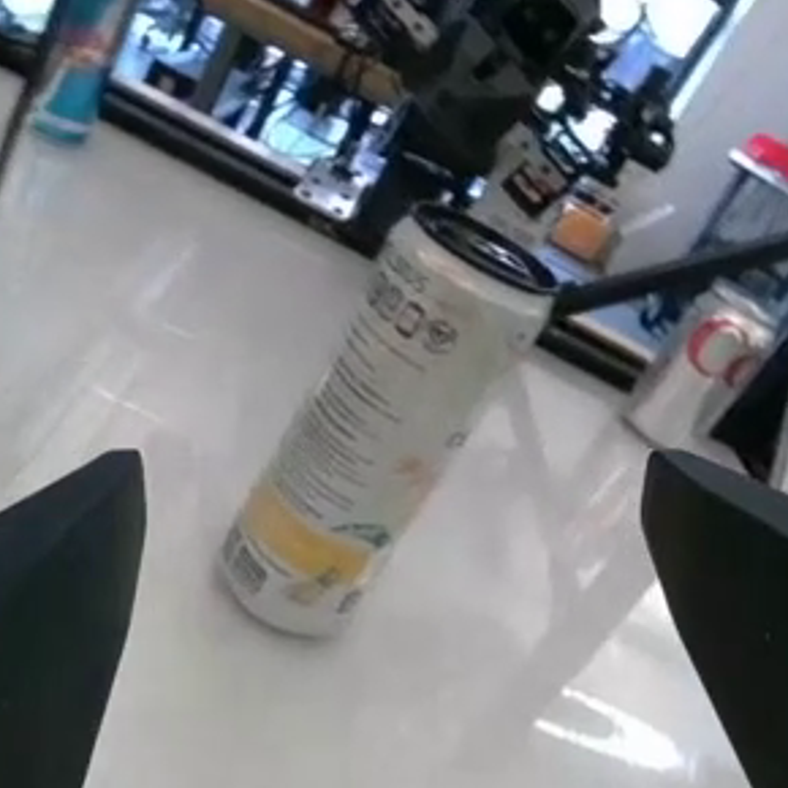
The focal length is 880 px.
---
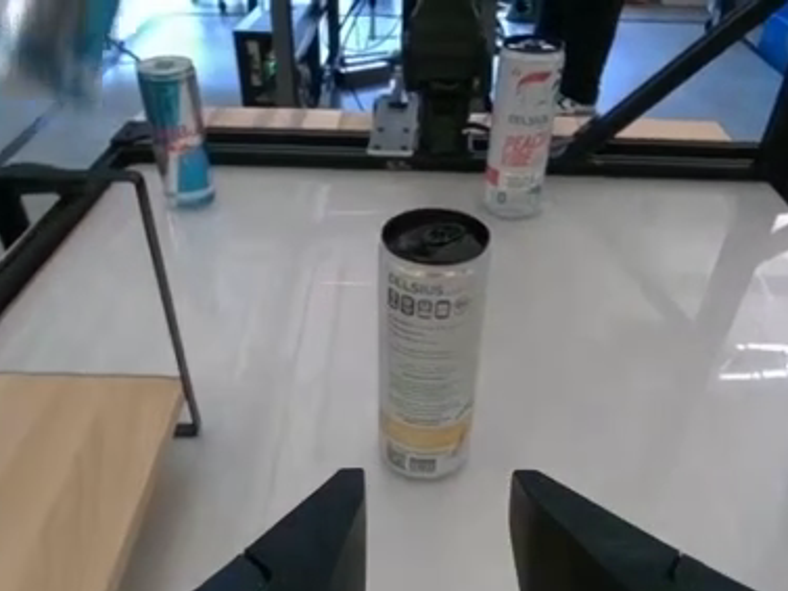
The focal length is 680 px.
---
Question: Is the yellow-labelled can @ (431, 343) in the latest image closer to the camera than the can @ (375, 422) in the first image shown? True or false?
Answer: false

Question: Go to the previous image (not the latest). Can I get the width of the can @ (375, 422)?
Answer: around 52 mm

